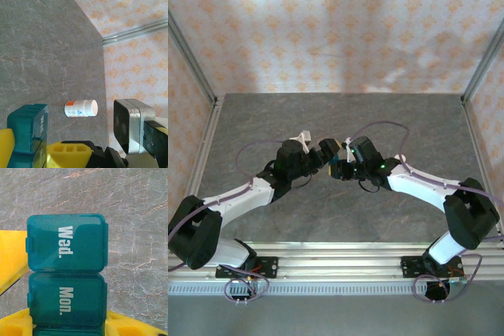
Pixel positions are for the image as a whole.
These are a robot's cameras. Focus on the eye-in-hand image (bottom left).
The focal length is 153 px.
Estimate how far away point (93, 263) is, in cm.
7.3
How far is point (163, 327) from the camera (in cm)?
16.2
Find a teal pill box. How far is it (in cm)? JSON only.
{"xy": [66, 269], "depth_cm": 7.4}
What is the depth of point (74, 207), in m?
0.252
